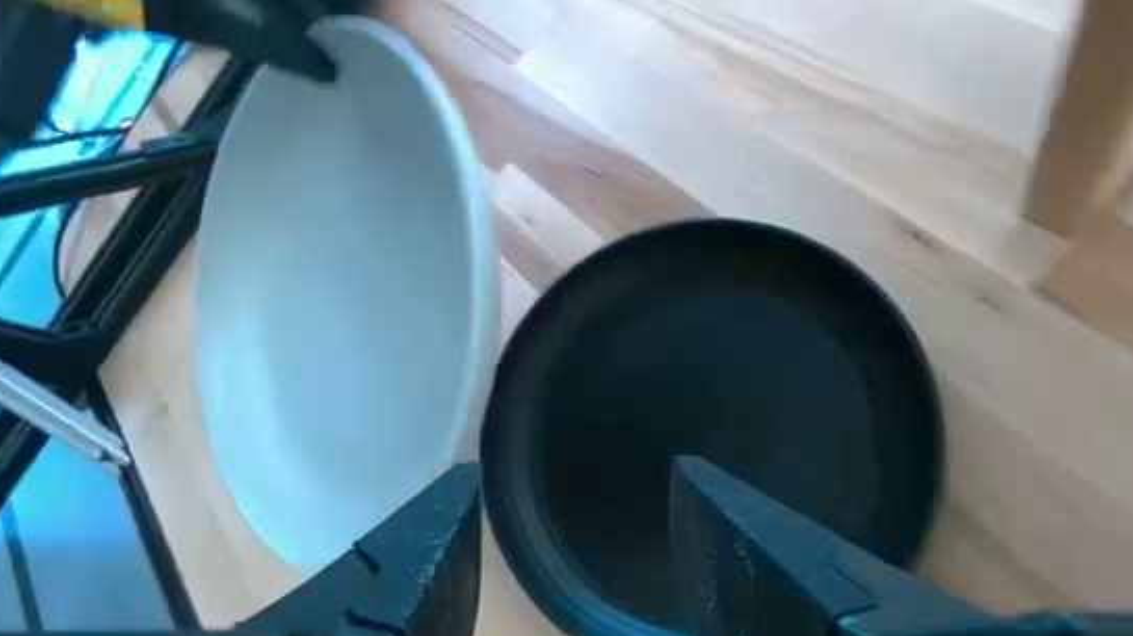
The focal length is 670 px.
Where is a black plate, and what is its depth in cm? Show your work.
Position in the image: (716, 348)
Endpoints: (500, 543), (907, 325)
Size in pixels = √((907 − 500)² + (543 − 325)²) = 462 px
Real size ≈ 19.6 cm
Depth = focal length × real size ÷ size in pixels = 670 × 19.6 ÷ 462 = 28.4 cm
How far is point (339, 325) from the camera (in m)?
0.263
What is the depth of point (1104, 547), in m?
0.231
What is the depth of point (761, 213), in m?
0.319
